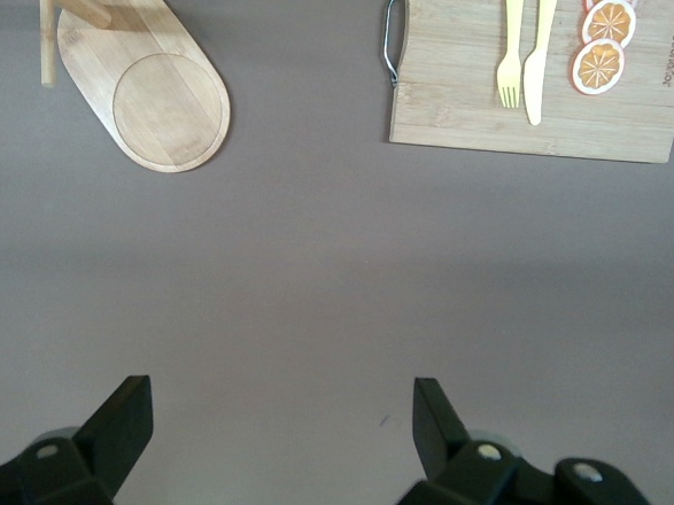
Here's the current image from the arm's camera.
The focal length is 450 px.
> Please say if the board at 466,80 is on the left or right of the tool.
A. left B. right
B
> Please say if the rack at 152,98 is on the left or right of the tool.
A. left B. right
A
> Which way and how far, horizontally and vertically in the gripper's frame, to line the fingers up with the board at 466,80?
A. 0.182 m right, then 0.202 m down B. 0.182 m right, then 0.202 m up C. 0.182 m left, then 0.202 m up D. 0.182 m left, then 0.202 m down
B
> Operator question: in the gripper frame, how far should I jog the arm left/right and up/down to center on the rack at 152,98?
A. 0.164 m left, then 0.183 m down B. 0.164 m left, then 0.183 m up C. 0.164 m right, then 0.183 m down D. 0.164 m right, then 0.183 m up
B
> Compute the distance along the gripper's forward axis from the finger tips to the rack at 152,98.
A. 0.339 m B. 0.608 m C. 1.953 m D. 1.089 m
A
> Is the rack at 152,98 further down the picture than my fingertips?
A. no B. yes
A
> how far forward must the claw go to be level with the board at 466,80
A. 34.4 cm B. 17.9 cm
A
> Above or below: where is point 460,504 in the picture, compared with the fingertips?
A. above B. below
B
